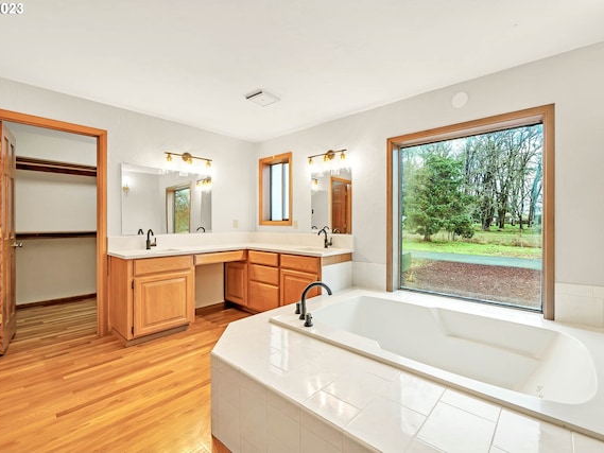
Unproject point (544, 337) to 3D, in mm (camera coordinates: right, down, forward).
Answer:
(1588, 729, 1836)

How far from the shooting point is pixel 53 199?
13.9ft

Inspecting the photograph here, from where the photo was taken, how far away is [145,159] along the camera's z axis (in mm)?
3349

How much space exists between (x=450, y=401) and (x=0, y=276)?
3.44m

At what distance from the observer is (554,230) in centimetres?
204

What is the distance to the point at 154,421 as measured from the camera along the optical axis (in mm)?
1732

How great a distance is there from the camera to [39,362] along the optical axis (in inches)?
97.7

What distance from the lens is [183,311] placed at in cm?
308

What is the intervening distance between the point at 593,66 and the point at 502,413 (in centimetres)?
233

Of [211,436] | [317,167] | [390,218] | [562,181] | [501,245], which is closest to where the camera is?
[211,436]

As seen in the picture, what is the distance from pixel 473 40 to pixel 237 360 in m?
2.44

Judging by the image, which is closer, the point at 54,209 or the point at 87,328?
the point at 87,328

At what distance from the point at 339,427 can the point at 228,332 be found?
102cm

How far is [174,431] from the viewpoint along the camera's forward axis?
165 centimetres

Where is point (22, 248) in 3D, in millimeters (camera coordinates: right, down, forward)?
(-3689, 295, 4054)

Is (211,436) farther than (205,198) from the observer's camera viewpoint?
No

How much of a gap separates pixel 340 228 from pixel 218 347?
2.14m

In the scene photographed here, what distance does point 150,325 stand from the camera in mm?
2864

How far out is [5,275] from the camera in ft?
8.85

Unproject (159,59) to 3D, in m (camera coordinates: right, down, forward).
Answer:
(-1.05, -1.24, 2.23)

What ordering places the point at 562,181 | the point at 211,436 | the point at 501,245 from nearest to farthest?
the point at 211,436, the point at 562,181, the point at 501,245

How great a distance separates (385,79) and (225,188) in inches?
98.5

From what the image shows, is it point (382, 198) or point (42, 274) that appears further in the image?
point (42, 274)
